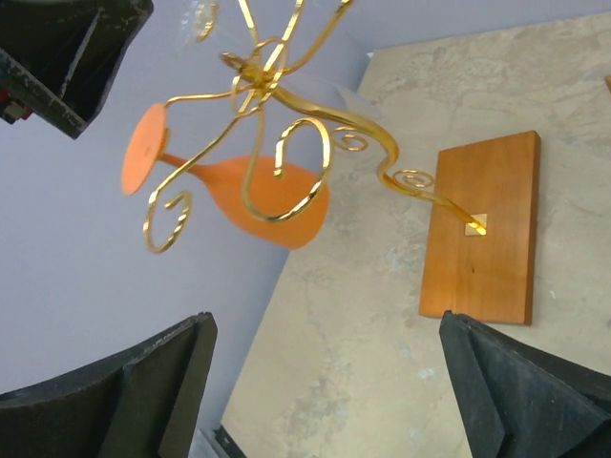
### What's the depth to the surface at <21, 382>?
0.552 m

### Let me know the depth of the surface at <192, 216>.
0.638 m

### The surface at <321, 405> closer than 1 m to the lens?
yes

### Along the viewing direction, how far away is the surface at <572, 183>?
0.408 m

### Work out how far the surface at <501, 349> is from the camera's viewpoint.
0.096 m

### What's the depth of the surface at <351, 170> in this frame?
0.670 m

### What's the depth to the surface at <10, 403>?
0.068 m

